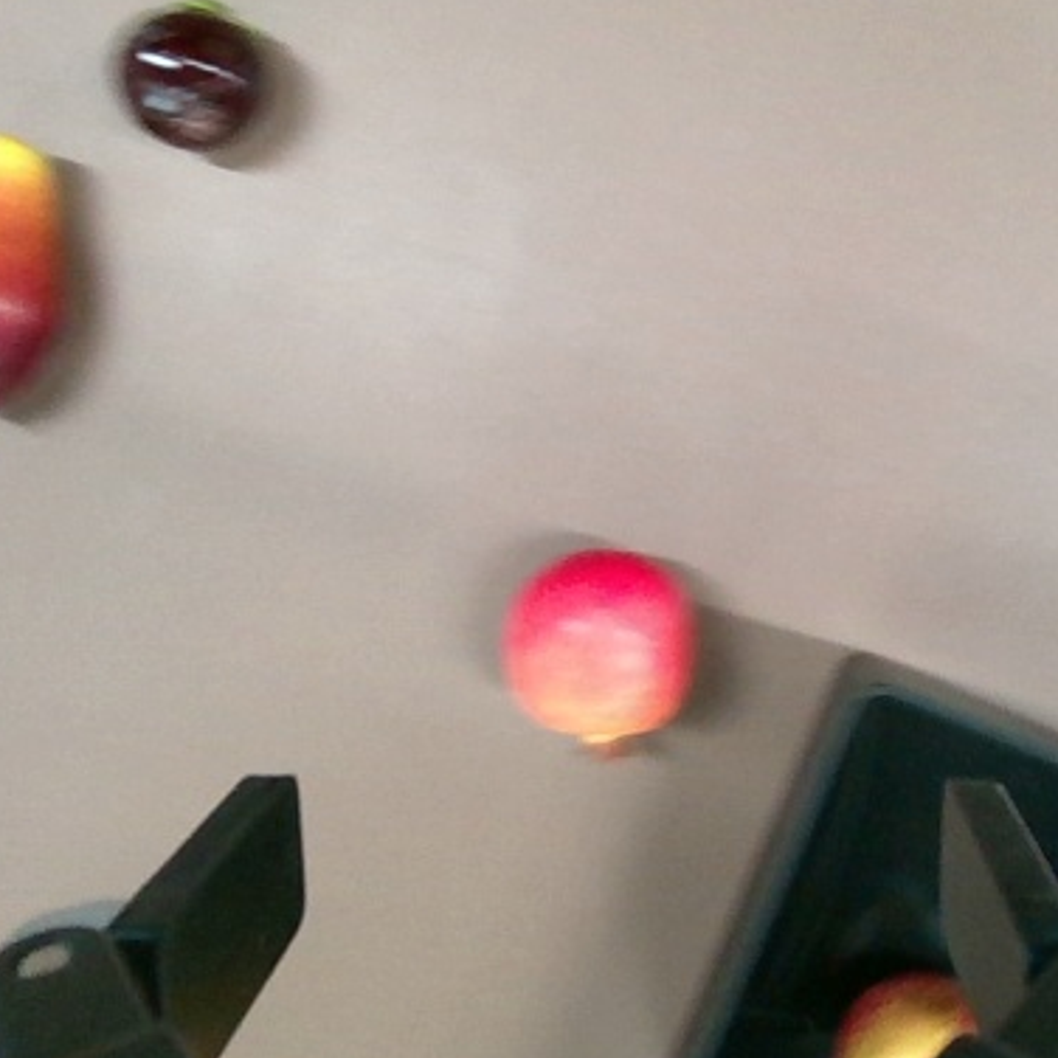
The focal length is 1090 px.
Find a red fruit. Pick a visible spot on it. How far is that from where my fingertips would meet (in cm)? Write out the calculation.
Where the fingertips would meet: pixel (621, 838), depth: about 16.4 cm
Red fruit: pixel (603, 623), depth: about 42.5 cm
Forward = object depth - fingertip depth = 42.5 - 16.4 = 26.1 cm
Right of the fingertips: about -2.3 cm
Down from the fingertips: about 1.5 cm
Straight-line distance = sqrt(forward^2 + right^2 + down^2) = sqrt(26.1^2 + (-2.3)^2 + 1.5^2) = 26.2 cm
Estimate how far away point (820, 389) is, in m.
0.485
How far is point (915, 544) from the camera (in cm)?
48.4
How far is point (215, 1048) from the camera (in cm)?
12.6
